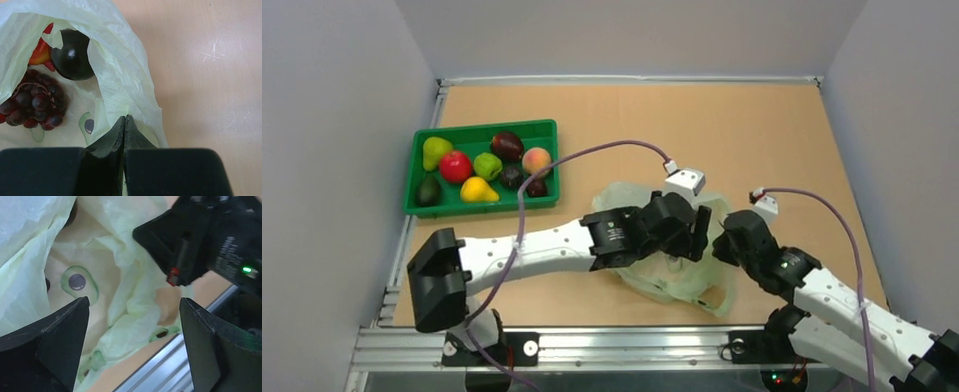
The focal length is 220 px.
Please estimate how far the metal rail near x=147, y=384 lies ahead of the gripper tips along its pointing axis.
0.005 m
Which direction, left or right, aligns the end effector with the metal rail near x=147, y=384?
right
